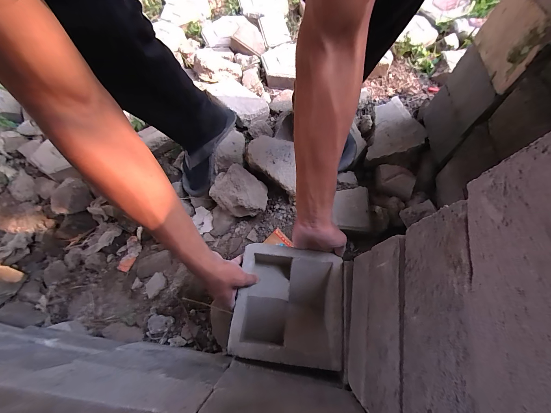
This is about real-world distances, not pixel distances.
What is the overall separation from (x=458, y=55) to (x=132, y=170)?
1.068 metres

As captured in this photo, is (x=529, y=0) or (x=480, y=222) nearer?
(x=480, y=222)

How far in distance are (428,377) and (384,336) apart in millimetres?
84

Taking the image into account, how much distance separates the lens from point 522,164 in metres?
0.130

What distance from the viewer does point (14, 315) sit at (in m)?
0.549

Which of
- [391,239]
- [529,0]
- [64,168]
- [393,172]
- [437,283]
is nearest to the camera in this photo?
[437,283]

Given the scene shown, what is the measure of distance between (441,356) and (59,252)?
0.837 metres

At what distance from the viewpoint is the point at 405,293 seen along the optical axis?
0.245m

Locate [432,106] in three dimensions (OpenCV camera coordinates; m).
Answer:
(0.418, -0.265, 0.646)

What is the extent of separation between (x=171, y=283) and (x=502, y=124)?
0.716m

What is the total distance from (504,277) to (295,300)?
1.228ft

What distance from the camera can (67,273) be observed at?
0.639m

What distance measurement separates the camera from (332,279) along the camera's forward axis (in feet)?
1.530

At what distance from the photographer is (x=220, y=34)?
38.81 inches

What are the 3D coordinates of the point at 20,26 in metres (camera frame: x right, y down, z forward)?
(-0.196, -0.138, 0.187)

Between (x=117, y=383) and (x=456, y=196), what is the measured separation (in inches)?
25.80

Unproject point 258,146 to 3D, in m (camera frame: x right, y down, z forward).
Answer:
(-0.046, -0.160, 0.646)

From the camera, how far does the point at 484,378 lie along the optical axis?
133 mm

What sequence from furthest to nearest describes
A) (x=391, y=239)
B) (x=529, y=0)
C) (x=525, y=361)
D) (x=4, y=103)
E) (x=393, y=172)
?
(x=4, y=103)
(x=393, y=172)
(x=529, y=0)
(x=391, y=239)
(x=525, y=361)

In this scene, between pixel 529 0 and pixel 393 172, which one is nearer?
pixel 529 0

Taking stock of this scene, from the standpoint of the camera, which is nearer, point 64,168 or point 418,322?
point 418,322

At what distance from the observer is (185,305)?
54.4 centimetres

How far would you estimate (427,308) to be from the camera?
0.655ft
